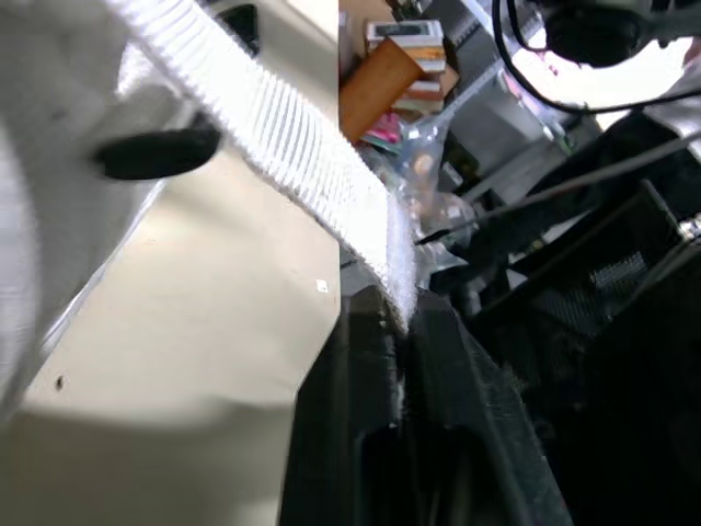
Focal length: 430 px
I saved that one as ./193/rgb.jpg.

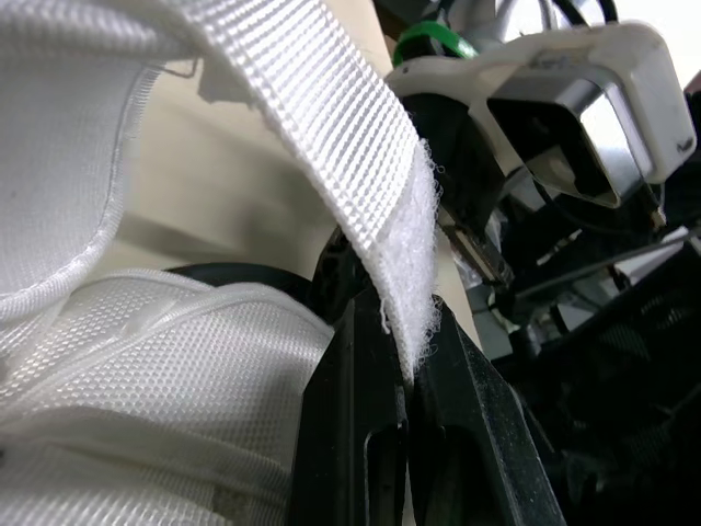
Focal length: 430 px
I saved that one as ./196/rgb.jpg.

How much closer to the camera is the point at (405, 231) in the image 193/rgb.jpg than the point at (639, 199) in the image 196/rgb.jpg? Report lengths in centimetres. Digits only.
5.6
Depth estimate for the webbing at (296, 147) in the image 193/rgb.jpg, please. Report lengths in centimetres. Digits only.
6.5
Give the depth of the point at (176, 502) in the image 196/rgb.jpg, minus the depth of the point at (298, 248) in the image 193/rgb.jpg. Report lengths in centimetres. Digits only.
-9.2
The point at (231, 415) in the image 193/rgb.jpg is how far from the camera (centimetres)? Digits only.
11.3
